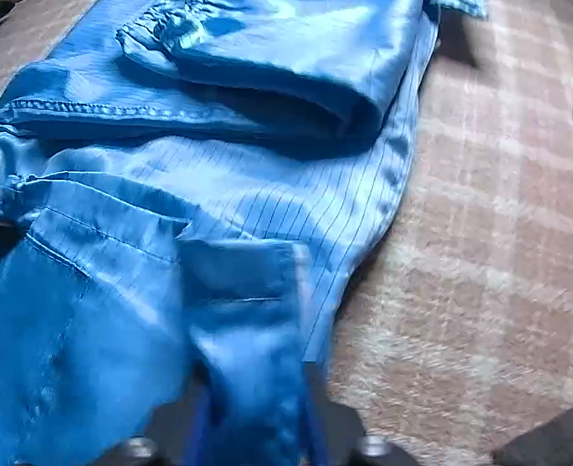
From where the picture was taken, the checked bed cover at column 480, row 252 is about 15 centimeters away.
Relative to the camera, the point at column 184, row 148 sits at a depth of 20 centimeters.
The image puts the point at column 272, row 104 at a depth of 20 centimeters.
Seen from the camera, the point at column 129, row 339 lies at a depth of 13 centimeters.
In terms of distance to the camera, between the point at column 105, row 423 and the point at column 147, row 219 the larger belongs to the point at column 147, row 219.
